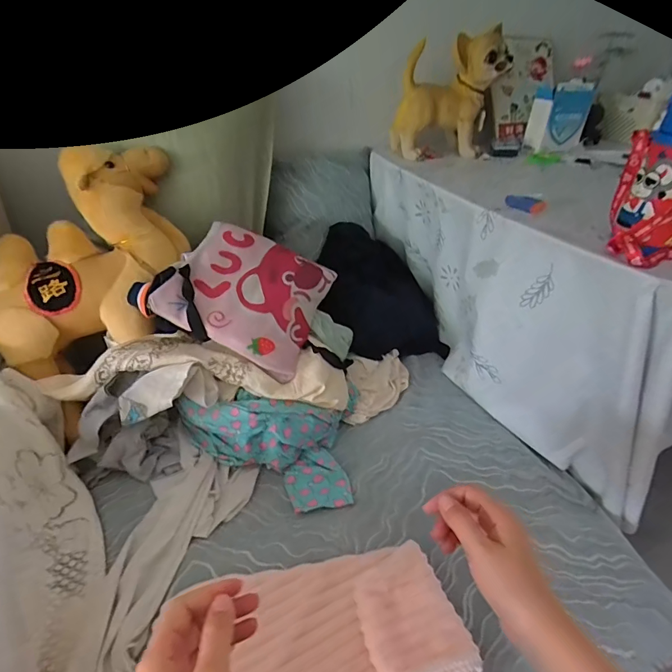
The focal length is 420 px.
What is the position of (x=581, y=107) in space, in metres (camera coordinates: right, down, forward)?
(0.567, -0.528, 0.972)

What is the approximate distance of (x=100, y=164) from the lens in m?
0.65

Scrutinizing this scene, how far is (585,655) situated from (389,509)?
336 mm

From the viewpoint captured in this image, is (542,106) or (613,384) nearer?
(613,384)

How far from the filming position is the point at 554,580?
0.54m

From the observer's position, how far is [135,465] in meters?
0.62

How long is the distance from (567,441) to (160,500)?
0.63 metres

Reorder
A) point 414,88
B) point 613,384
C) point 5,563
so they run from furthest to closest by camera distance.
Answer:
point 414,88
point 613,384
point 5,563

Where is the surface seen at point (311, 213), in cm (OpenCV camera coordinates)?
(-5.5, -27.6, 95.1)

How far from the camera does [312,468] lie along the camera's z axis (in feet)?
2.14

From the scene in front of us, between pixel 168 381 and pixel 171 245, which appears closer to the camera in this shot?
pixel 168 381

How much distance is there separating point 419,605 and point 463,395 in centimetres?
41.1

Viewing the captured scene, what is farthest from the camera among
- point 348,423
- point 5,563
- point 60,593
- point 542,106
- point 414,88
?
point 542,106

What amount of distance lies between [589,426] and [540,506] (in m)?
0.14

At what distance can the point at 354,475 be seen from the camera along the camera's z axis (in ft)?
2.14

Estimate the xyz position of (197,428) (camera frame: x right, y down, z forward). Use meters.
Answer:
(-0.212, 0.143, 0.645)

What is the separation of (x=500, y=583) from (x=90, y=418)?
534mm

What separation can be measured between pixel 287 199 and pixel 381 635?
2.697ft

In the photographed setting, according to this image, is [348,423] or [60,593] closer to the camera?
[60,593]

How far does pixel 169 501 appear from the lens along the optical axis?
0.59 m

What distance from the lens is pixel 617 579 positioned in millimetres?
545

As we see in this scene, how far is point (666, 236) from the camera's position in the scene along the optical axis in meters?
0.50

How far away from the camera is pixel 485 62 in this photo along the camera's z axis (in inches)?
33.69
